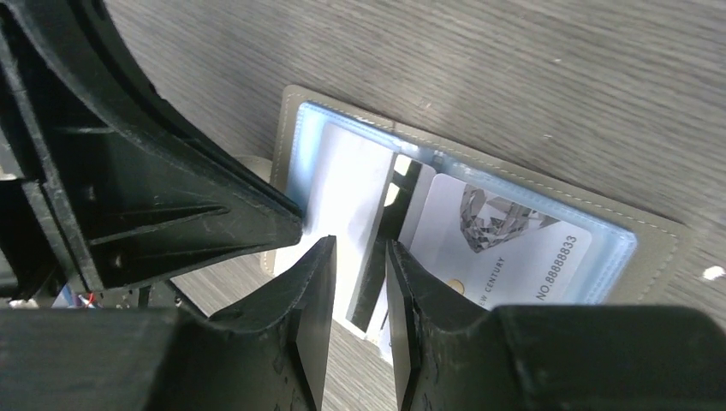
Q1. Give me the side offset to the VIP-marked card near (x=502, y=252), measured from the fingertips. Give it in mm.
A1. 50 millimetres right

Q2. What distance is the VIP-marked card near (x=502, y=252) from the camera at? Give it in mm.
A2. around 127 millimetres

